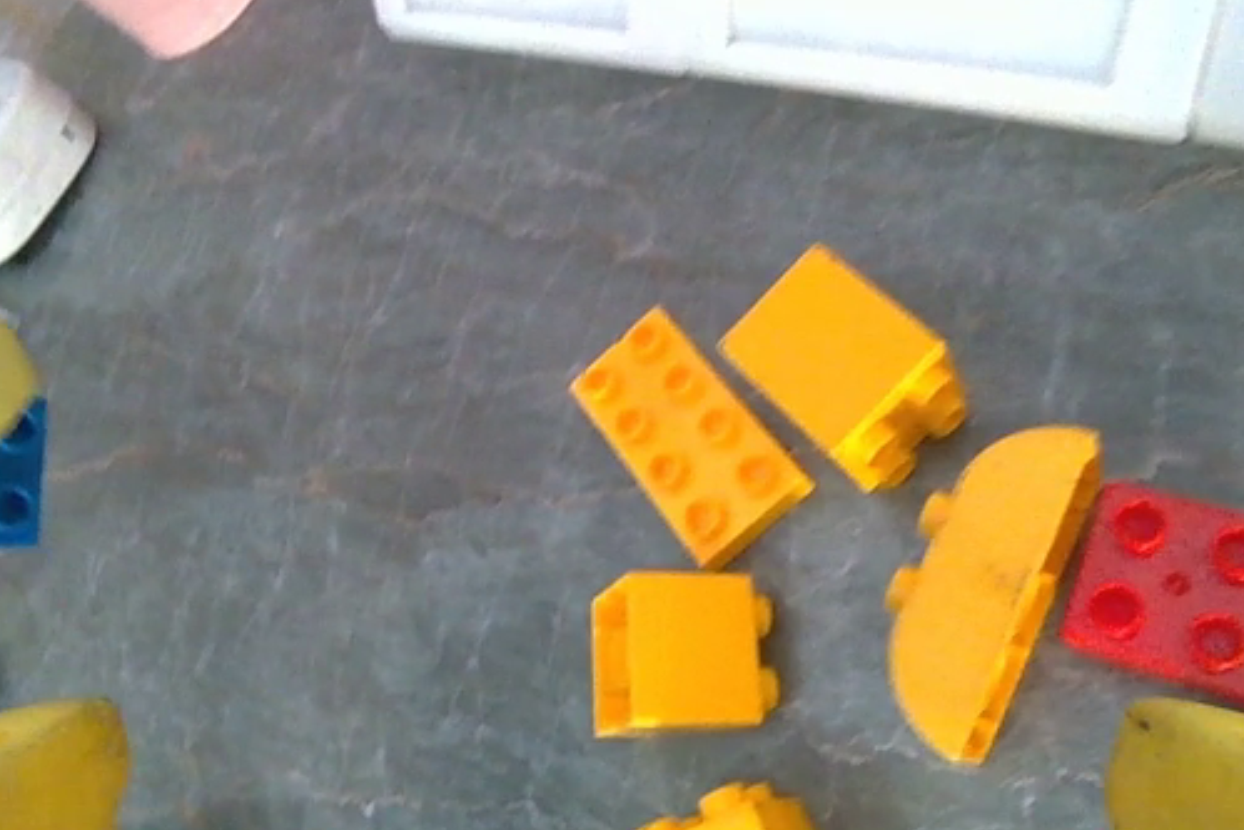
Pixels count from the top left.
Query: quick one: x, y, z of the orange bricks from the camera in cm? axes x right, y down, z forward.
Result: [1.9, 1.3, 23.8]
